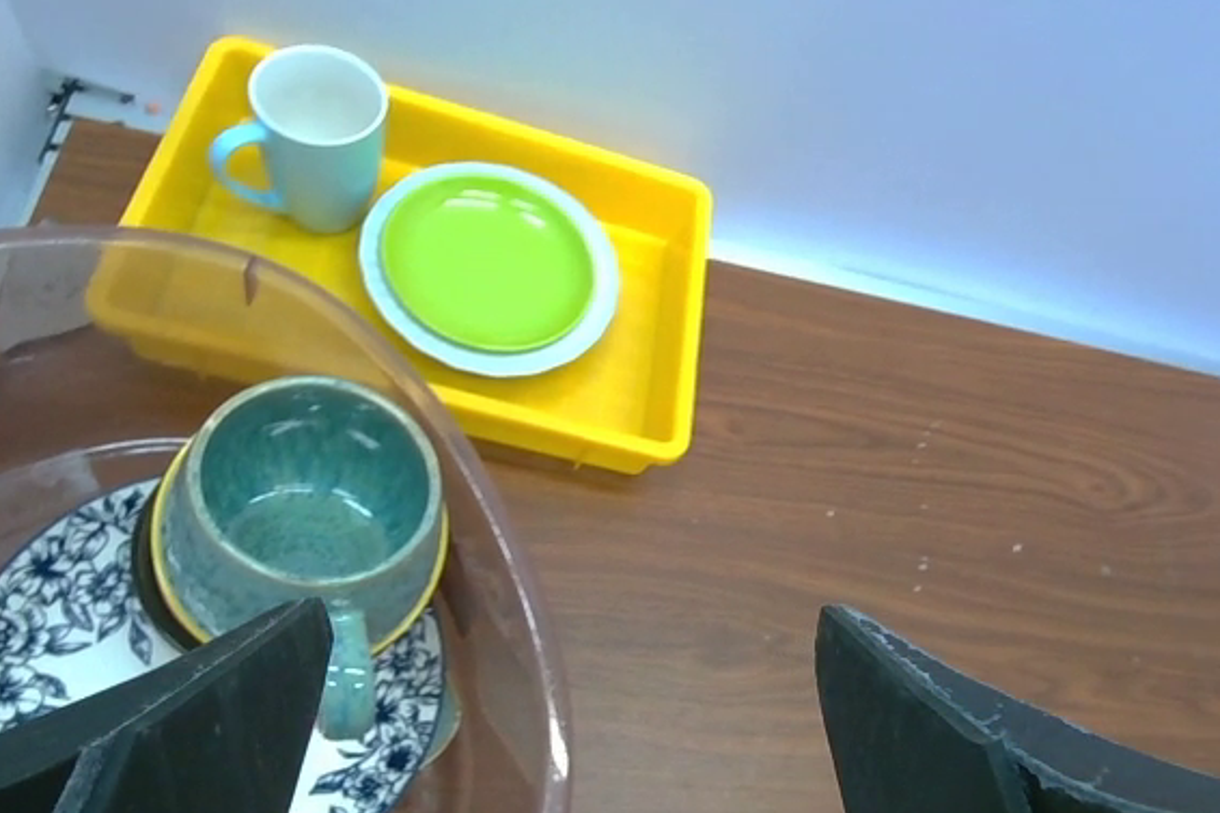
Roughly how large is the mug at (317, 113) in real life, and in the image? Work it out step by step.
True size ≈ 11.4 cm
Endpoints: (274, 208), (346, 52)
Size in the image = √((346 − 274)² + (208 − 52)²) = 172 px
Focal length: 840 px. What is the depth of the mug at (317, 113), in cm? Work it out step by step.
Depth = focal length × true size ÷ size in the image = 840 × 11.4 ÷ 172 = 55.7 cm
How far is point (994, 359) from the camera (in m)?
0.75
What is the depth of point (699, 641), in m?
0.56
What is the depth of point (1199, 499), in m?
0.75
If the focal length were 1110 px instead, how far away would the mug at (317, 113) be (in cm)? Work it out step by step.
Depth = focal length × true size ÷ size in the image = 1110 × 11.4 ÷ 172 = 73.6 cm
